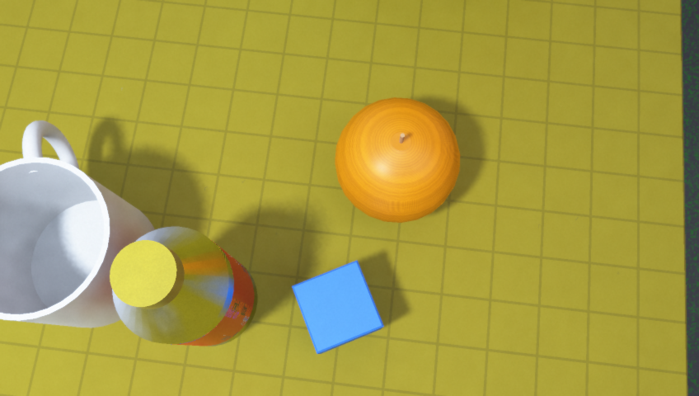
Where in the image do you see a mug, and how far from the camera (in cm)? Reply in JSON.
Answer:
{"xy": [59, 237], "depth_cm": 41.8}

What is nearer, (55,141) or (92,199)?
(55,141)

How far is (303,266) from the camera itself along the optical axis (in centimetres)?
41.6

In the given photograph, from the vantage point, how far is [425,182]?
362 mm

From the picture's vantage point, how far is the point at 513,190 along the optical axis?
42.8 centimetres

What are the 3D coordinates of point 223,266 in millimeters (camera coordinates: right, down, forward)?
(-65, 35, 317)

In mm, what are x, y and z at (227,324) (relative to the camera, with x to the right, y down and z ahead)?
(-68, 71, 347)

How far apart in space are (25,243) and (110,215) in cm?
10.9

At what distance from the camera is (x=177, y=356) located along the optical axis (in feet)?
1.319

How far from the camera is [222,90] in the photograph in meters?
0.448

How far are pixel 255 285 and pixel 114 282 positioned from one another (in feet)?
0.465

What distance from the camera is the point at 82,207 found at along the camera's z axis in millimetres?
423

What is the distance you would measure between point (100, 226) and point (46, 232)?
36 millimetres

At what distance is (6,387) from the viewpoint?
39.8 cm

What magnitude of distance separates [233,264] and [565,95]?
266 millimetres

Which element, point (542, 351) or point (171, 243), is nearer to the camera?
point (171, 243)

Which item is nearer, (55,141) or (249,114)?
(55,141)

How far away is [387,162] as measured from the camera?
0.359 m
